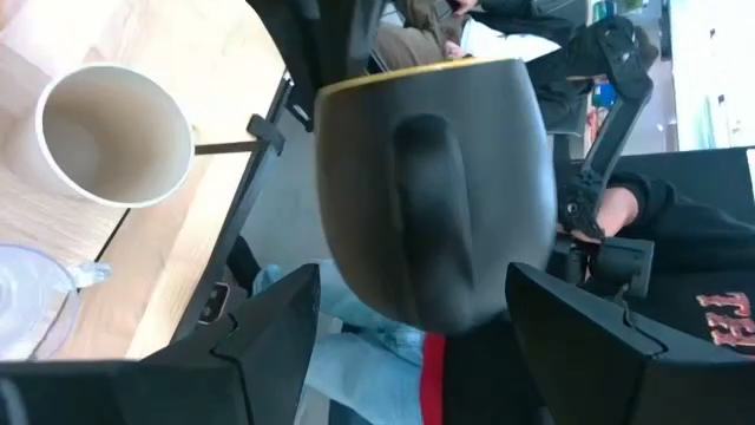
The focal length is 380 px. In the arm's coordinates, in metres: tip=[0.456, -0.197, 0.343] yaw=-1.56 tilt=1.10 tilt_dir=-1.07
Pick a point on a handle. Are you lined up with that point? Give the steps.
Handle: pixel (431, 213)
Where the gripper would land if it went straight down: (73, 266)
Gap right in the picture ≈ 0.017 m
Gap up in the picture ≈ 0.022 m
Picture right, in the arm's axes = (cos(yaw), sin(yaw)) = (cos(-1.56), sin(-1.56)) = (0.011, -1.000)
Picture up, in the arm's axes = (-sin(yaw), cos(yaw)) = (1.000, 0.011)
Move = gap right × picture right + gap up × picture up = 0.017 × (0.011, -1.000) + 0.022 × (1.000, 0.011) = (0.022, -0.017) m
New position = tip + move = (0.456, -0.197) + (0.022, -0.017) = (0.478, -0.214) m
Distance to move = √(0.022² + (-0.017)²) = 0.028 m
Lined up (within 0.02 m)? 0.028 ≥ 0.02, so no
